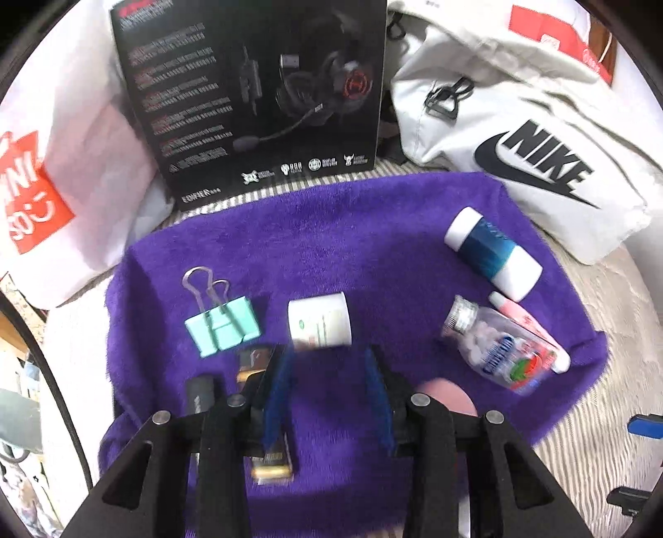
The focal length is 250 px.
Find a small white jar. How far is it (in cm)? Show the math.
Pixel: (320, 320)
Endpoints: (289, 325), (349, 318)
Span in pixels = sqrt((349 - 289)**2 + (325 - 318)**2) = 60 px
Actual span ~ 3.2 cm
Distance = focal length * actual span / span in pixels = 250 * 3.2 / 60 = 13.3 cm
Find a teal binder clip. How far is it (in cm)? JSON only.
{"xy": [224, 323], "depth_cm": 14.3}
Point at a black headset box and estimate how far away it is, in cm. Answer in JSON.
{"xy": [257, 91], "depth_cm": 15.0}
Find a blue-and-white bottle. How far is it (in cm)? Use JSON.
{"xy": [493, 253], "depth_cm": 14.9}
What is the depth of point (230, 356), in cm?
14.5
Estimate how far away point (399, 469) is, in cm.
11.0
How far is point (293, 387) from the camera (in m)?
0.136
